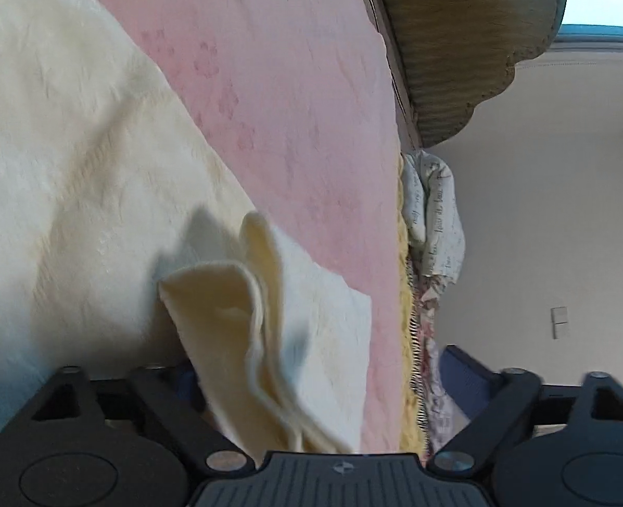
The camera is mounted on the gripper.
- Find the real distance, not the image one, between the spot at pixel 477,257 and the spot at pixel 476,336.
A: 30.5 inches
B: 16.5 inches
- B
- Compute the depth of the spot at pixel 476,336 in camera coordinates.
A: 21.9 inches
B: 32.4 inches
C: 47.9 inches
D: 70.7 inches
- D
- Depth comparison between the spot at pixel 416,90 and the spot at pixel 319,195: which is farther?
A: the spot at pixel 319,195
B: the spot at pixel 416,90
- B
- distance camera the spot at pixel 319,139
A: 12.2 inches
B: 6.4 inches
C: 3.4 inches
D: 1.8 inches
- A
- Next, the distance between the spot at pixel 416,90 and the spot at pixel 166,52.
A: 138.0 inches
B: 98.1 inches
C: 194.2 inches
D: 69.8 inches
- D
